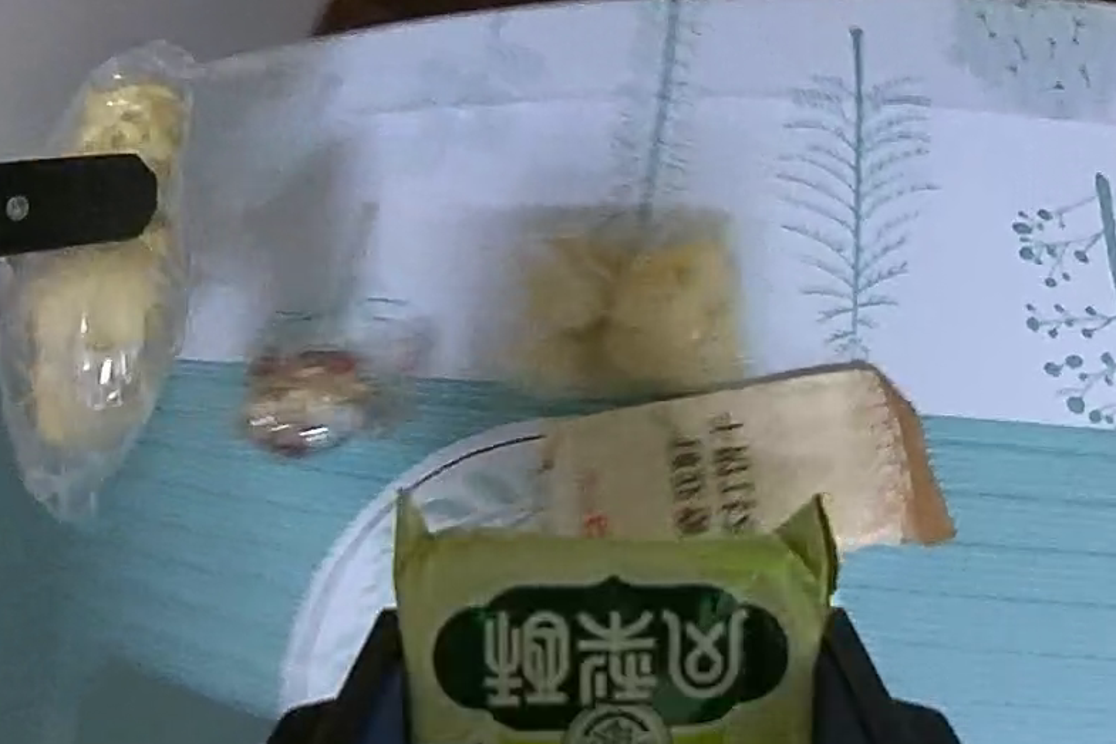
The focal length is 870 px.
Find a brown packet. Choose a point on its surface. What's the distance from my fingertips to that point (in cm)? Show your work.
Where the fingertips would meet: at (617, 641), depth ≈ 12.9 cm
Brown packet: at (737, 458), depth ≈ 27.7 cm
Ahead = object depth − fingertip depth = 27.7 − 12.9 = 14.8 cm
Right of the fingertips ≈ 4.0 cm
Down from the fingertips ≈ -1.8 cm
Distance = √(ahead² + right² + down²) = √(14.8² + 4.0² + (-1.8)²) = 15.4 cm
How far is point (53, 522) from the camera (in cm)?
36.9
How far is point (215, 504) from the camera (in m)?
0.344
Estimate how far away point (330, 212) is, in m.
0.389
